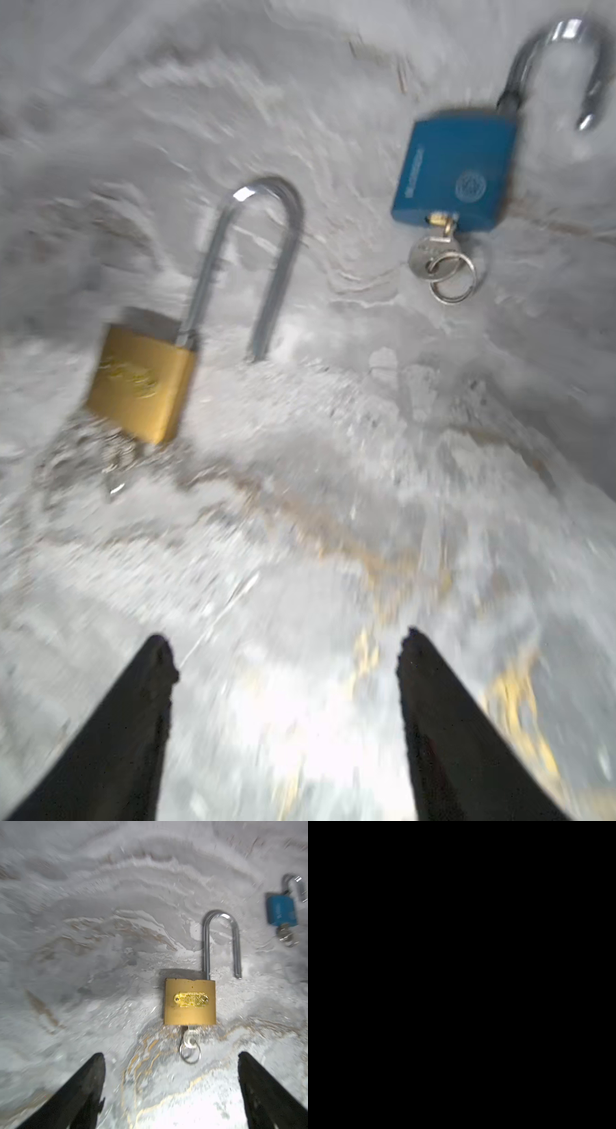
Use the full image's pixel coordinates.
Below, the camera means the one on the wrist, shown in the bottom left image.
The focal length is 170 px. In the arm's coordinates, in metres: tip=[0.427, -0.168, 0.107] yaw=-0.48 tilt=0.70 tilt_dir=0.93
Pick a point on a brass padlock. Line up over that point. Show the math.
Brass padlock: pixel (190, 1004)
Going straight down, the gripper lands at: (159, 1036)
Error right in the image ≈ 0.030 m
Error up in the image ≈ 0.031 m
Image right, in the arm's axes = (cos(yaw), sin(yaw)) = (cos(-0.48), sin(-0.48)) = (0.887, -0.462)
Image up, in the arm's axes = (-sin(yaw), cos(yaw)) = (0.462, 0.887)
Move = error right * image right + error up * image up = 0.030 * (0.887, -0.462) + 0.031 * (0.462, 0.887) = (0.041, 0.014) m
Goal = tip + move = (0.427, -0.168) + (0.041, 0.014) = (0.468, -0.154) m
Length of the move = sqrt(0.041^2 + 0.014^2) = 0.043 m
Lined up before the move (within 0.02 m)? 0.043 >= 0.02, so no
